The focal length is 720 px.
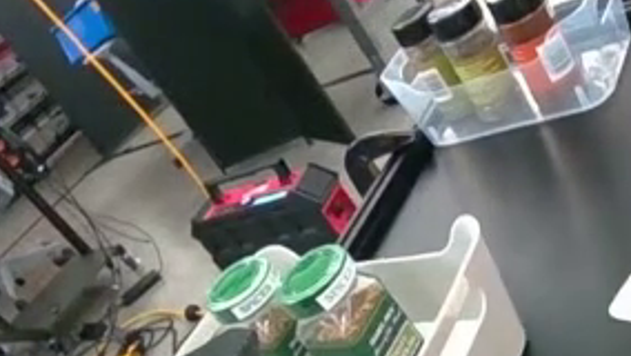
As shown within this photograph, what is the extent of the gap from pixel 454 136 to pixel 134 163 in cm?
456.0

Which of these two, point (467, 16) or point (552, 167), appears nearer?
point (552, 167)

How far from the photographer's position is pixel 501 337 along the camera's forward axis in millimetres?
376

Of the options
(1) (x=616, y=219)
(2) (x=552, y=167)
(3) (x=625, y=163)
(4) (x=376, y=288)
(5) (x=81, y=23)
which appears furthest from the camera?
(5) (x=81, y=23)

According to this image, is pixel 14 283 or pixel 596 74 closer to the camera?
pixel 596 74

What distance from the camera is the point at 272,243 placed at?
85.90 inches

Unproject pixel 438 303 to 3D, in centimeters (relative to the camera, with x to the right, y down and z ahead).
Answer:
(7.7, 7.8, 43.6)

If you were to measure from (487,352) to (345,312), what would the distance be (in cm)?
7.7

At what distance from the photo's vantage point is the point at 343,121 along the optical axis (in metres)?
3.023

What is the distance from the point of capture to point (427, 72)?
2.083 ft

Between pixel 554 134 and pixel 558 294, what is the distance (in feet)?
0.616

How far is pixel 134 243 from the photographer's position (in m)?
3.750

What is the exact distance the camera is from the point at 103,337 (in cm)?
302.4

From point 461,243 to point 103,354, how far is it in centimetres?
275.1

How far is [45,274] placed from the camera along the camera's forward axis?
12.579ft

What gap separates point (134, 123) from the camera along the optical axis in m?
5.087

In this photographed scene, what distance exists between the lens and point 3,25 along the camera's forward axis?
4.987 metres

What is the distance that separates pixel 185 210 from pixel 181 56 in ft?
2.655

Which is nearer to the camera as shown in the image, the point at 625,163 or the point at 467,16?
the point at 625,163

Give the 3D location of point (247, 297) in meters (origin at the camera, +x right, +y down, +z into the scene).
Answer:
(-0.037, 0.066, 0.402)

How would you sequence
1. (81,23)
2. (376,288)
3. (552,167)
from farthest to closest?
1. (81,23)
2. (552,167)
3. (376,288)

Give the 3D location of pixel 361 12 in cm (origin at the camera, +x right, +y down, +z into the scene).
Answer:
(20.5, -70.5, 314.3)

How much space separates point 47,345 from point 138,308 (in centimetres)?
51.5
